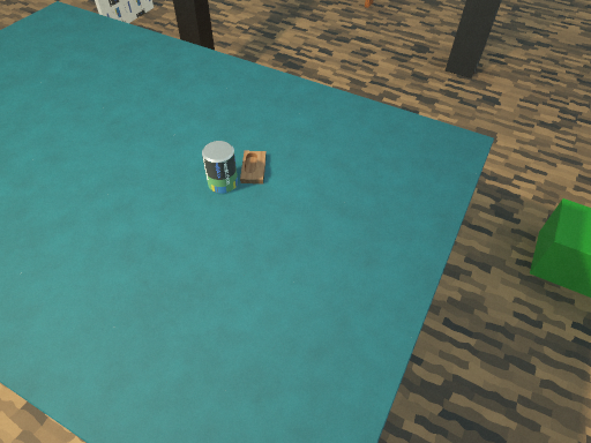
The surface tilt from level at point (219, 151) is 0 deg.
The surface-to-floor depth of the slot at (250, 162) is 14 millimetres.
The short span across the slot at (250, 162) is 29 millimetres.
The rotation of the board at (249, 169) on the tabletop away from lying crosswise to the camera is 89 deg.
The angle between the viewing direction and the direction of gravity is 39 deg.
